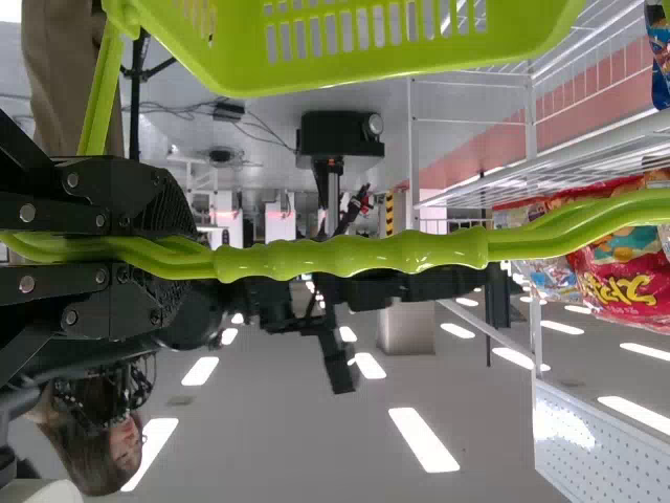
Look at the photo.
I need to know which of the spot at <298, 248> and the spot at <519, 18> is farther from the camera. The farther one is the spot at <519, 18>.
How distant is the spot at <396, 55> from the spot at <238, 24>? Somewhere around 114 millimeters.
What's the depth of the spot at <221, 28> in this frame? Estimated at 280 millimeters.
